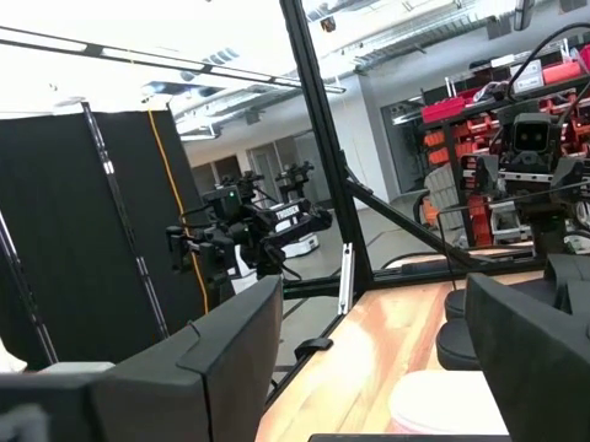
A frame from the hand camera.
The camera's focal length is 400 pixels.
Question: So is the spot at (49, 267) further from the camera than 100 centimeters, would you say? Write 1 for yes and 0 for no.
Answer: 1

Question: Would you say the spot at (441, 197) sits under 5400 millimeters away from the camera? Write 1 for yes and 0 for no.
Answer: 1

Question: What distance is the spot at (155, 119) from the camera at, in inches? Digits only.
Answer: 109.8

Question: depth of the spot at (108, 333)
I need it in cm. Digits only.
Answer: 236.2

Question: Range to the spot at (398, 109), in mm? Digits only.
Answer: 4605

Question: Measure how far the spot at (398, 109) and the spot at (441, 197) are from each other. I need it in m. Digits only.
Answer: 2.284

